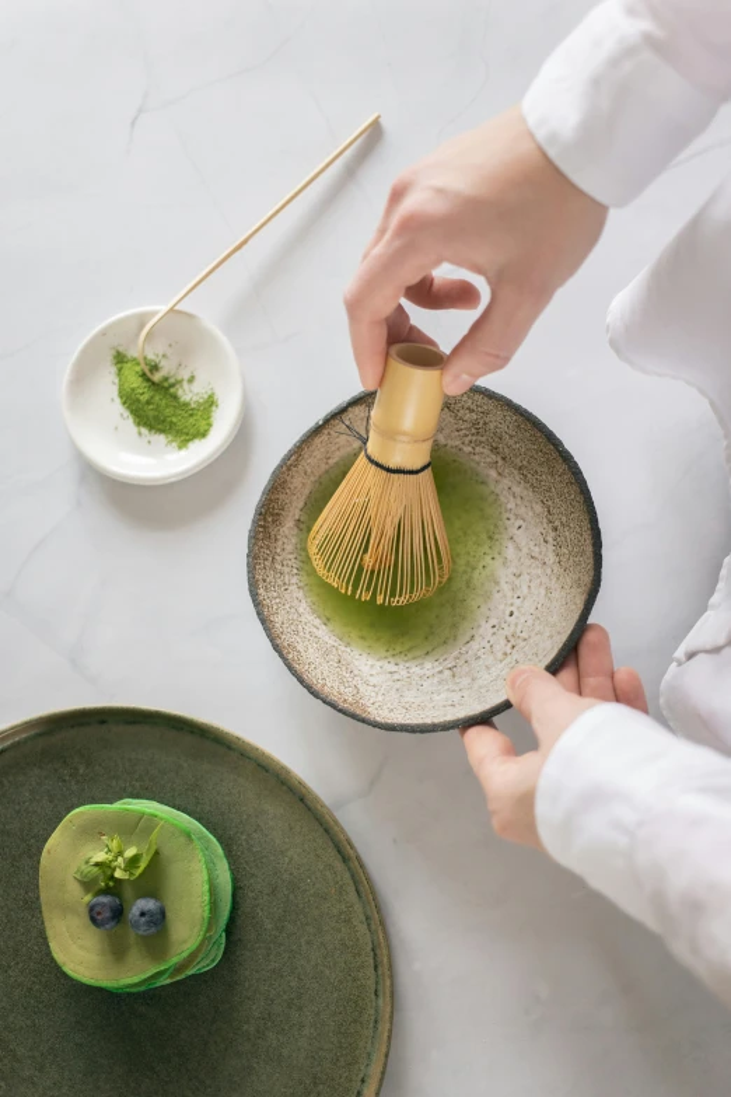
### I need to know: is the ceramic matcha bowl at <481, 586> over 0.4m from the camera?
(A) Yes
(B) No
(A)

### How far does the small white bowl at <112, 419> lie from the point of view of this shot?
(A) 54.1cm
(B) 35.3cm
(A)

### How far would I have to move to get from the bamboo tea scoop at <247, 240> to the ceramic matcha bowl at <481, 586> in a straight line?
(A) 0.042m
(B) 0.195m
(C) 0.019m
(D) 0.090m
(B)

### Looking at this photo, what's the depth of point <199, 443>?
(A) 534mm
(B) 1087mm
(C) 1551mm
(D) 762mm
(A)

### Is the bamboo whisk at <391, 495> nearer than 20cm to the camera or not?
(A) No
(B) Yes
(A)

